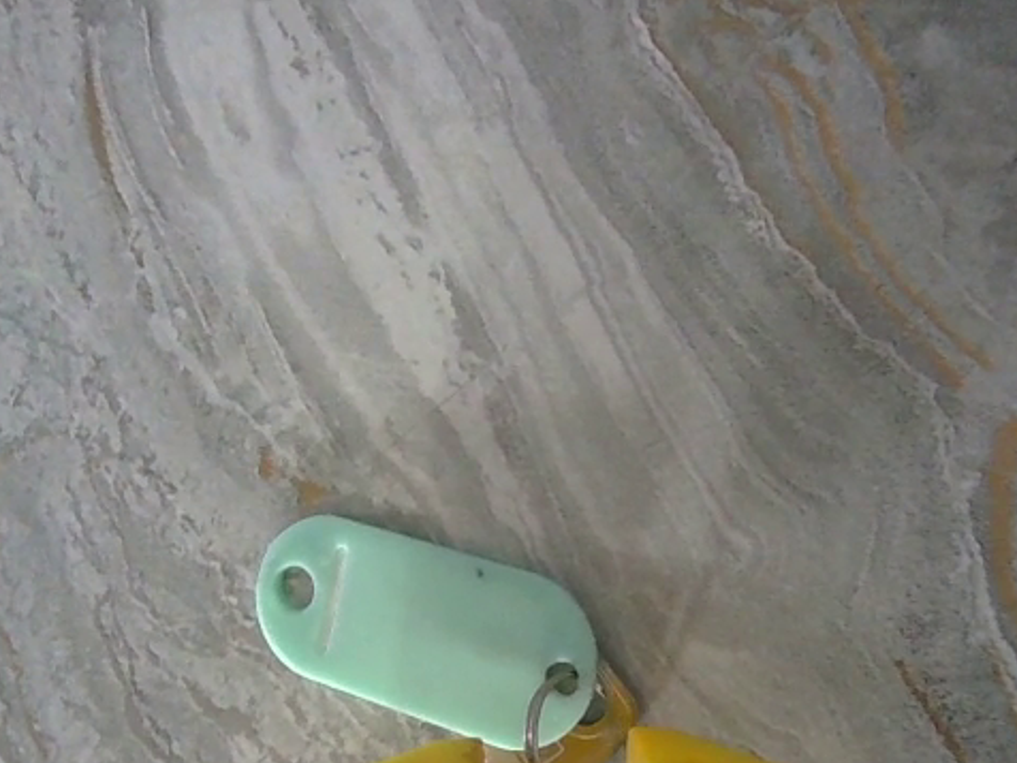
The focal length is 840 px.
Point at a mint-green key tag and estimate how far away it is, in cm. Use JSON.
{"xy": [447, 637], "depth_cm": 10.7}
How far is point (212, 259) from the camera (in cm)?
11.7
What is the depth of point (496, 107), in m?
0.105
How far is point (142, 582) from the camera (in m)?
0.122
